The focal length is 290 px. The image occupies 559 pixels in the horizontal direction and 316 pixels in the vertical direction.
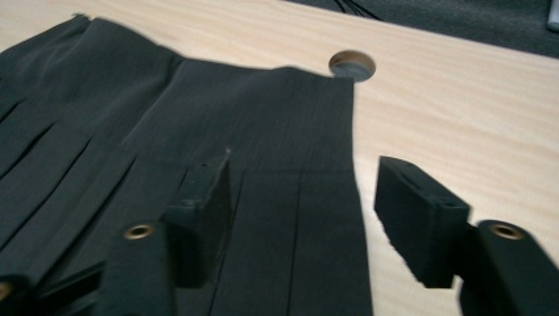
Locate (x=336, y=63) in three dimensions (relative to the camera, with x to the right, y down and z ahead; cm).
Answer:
(6.4, -10.4, 31.7)

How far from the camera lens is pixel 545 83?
0.285 meters

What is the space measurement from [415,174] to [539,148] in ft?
0.818

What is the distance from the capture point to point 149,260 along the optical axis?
57 millimetres

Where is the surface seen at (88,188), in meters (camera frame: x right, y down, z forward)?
(-0.164, 0.027, 0.246)

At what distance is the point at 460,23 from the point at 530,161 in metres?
1.394

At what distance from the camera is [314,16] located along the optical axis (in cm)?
35.7

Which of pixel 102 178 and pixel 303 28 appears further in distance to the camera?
pixel 303 28

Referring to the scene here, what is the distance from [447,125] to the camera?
0.873 feet

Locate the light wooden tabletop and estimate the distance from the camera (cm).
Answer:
[462,119], 26.9 cm

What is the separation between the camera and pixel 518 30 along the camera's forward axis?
126.8 centimetres

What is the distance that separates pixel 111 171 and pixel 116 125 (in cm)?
5.2

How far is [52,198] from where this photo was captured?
9.54 inches

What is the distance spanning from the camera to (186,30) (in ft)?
1.166

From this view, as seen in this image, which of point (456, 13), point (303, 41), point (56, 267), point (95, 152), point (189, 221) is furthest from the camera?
point (456, 13)

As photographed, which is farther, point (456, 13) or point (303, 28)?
point (456, 13)

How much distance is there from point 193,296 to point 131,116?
0.184m

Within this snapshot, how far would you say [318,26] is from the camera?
13.61 inches
